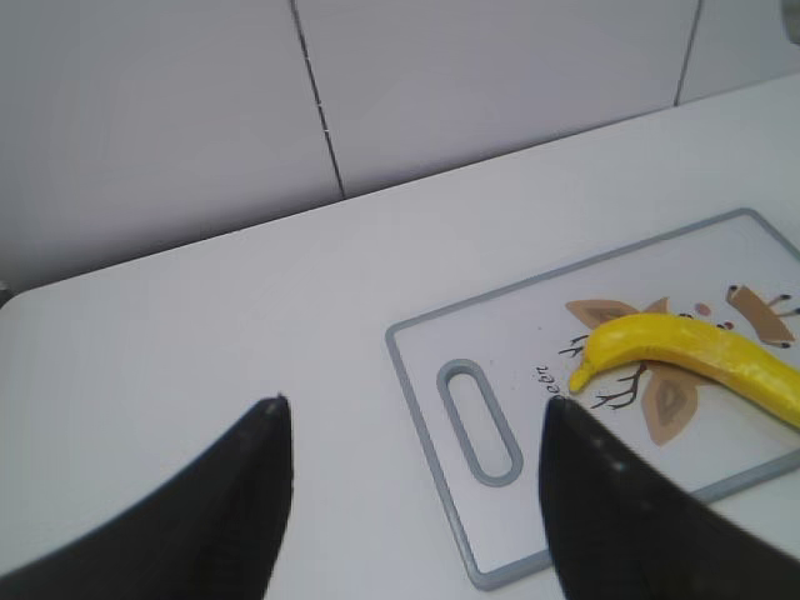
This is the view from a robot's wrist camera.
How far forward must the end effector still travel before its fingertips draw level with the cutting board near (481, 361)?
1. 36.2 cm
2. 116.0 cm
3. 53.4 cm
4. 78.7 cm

1. 36.2 cm

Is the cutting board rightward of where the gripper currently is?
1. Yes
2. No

1. Yes

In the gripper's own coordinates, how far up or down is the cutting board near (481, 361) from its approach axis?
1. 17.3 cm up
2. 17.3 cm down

2. 17.3 cm down

